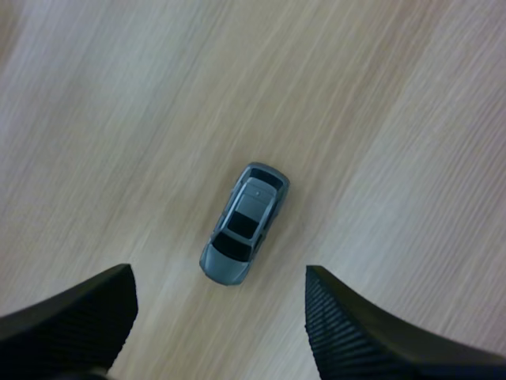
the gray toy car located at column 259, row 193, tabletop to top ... 2.2 cm
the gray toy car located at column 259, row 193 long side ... 6.7 cm
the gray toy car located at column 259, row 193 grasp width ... 2.6 cm
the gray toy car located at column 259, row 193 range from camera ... 15.4 cm
